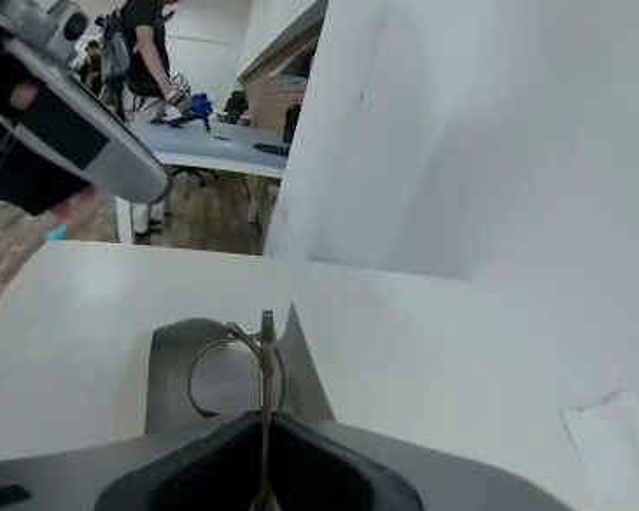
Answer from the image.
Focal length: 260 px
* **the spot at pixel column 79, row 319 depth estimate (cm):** 14.0
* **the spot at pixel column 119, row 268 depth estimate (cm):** 19.6
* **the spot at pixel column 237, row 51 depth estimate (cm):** 418.0
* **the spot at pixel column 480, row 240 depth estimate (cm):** 42.9
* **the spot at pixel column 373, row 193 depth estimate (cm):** 56.0
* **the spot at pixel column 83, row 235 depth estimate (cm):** 129.8
